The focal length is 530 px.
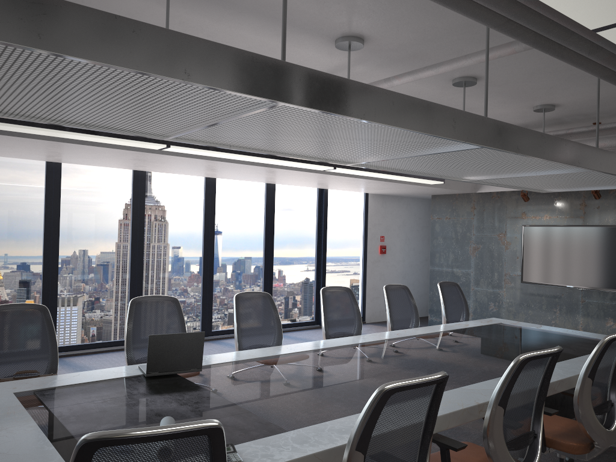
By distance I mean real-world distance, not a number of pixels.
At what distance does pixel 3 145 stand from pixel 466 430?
17.6 ft

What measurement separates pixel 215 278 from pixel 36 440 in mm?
6171

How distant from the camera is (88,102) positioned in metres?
2.64

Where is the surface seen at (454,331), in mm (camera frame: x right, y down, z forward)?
(1504, 1028, 5478)

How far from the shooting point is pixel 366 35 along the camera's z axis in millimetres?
4396

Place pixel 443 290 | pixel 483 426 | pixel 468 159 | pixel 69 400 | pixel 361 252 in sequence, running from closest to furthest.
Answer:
pixel 483 426, pixel 69 400, pixel 468 159, pixel 443 290, pixel 361 252

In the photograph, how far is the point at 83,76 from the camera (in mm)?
2192

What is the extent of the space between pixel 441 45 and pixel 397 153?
1.30 metres

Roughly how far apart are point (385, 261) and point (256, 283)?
304 cm

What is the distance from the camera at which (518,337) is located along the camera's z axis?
5200 mm

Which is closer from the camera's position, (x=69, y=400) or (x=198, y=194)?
(x=69, y=400)

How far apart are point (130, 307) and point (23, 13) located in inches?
109

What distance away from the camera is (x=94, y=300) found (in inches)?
290

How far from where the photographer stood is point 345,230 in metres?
10.2

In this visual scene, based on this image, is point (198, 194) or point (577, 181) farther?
point (198, 194)

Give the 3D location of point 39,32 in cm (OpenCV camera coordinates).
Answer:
(-92, -68, 182)

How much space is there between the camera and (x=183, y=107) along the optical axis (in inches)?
106

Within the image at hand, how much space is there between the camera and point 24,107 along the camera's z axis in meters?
2.79

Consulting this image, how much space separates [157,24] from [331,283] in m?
6.46

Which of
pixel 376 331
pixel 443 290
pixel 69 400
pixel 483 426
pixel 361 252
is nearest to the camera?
pixel 483 426

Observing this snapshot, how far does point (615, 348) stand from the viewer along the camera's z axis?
133 inches

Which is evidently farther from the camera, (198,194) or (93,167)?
(198,194)

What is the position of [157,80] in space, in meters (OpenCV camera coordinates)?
(-0.63, -0.63, 2.22)
